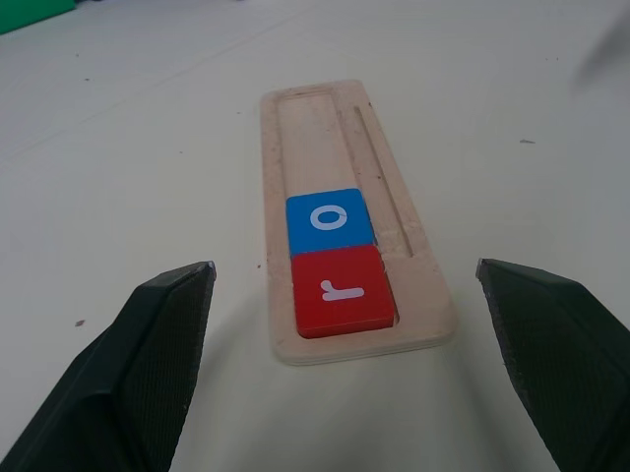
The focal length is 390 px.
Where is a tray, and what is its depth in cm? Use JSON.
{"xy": [334, 138], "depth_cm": 19.7}
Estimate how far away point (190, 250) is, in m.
0.158
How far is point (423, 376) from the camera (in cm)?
11.7
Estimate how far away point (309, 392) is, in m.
0.116
